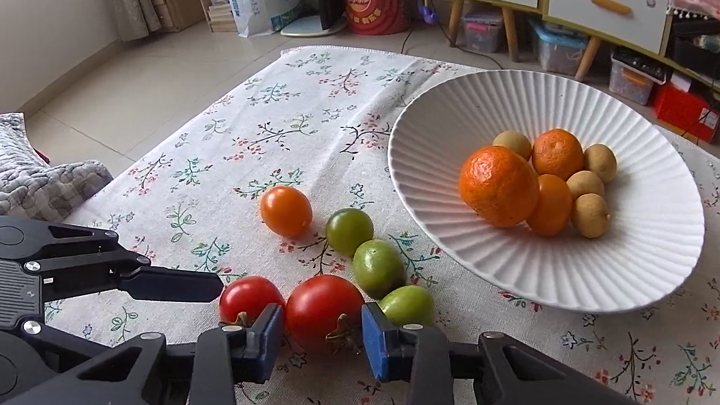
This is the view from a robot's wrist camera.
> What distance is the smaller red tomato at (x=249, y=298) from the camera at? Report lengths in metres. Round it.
0.17 m
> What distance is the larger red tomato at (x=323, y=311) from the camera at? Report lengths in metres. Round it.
0.16 m
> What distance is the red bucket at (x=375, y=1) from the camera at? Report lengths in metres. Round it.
1.12 m
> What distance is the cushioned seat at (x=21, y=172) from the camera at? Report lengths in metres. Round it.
0.29 m
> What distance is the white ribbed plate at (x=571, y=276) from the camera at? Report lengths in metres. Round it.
0.14 m
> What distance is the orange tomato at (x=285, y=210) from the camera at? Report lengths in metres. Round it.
0.22 m
